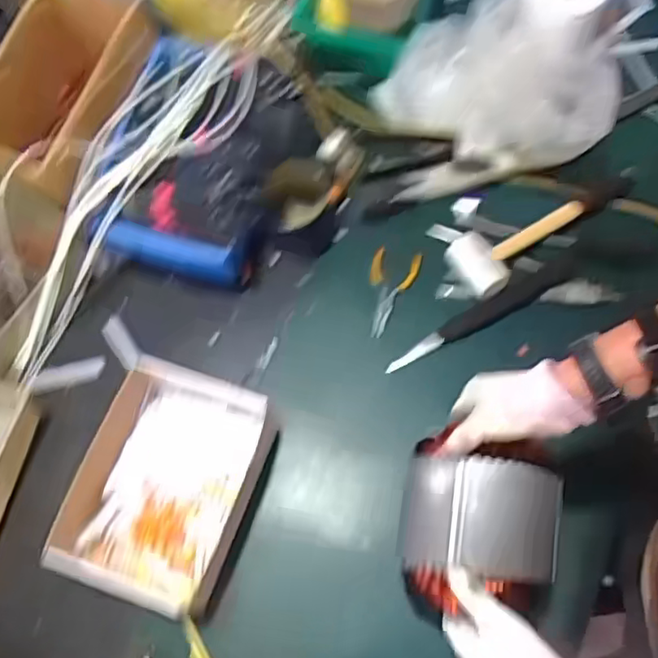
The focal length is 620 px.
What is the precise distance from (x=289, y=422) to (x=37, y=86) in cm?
58.0

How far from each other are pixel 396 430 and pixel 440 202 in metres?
0.311

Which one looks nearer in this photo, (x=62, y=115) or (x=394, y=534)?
(x=394, y=534)

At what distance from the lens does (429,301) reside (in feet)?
2.666

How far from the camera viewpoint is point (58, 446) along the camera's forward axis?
30.72 inches

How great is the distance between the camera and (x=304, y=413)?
787 millimetres

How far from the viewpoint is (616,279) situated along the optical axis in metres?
0.813

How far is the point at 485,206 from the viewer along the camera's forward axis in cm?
85.0

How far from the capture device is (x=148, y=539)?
2.244 feet

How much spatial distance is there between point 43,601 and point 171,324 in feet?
1.253

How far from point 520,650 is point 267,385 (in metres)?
0.446

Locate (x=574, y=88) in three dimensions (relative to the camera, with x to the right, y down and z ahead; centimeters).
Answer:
(30.1, -28.7, 80.7)

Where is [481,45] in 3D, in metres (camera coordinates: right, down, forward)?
(0.203, -0.369, 0.889)

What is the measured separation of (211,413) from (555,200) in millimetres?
548

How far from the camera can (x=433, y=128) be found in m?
0.862

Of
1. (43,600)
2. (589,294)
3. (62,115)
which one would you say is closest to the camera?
(43,600)

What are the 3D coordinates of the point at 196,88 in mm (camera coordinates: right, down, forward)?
(-160, -283, 803)

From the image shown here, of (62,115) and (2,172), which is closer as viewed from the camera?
(2,172)

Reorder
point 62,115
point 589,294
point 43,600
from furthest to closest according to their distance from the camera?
point 62,115
point 589,294
point 43,600

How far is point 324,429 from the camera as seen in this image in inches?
31.26

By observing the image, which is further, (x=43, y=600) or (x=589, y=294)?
(x=589, y=294)

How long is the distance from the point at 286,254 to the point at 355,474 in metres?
0.312

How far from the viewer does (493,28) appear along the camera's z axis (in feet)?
2.843
